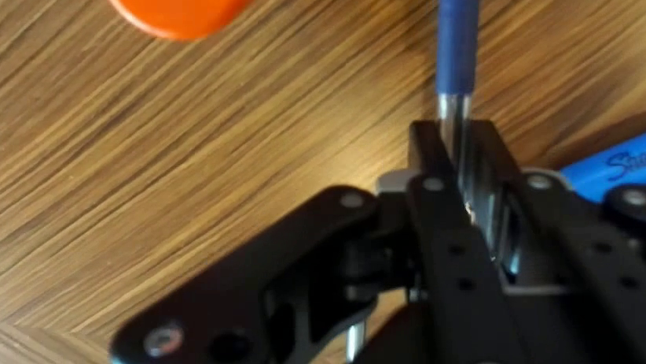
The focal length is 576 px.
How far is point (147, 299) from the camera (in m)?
0.247
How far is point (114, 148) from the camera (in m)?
0.223
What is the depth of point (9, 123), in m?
0.220
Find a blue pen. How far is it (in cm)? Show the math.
Location: (457, 19)
Endpoints: (437, 43), (475, 44)
Size in the image = sqrt((475 - 437)**2 + (44 - 43)**2) = 38 px
Physical size ~ 1.1 cm
Distance = focal length * physical size / size in the image = 576 * 1.1 / 38 = 16.7 cm
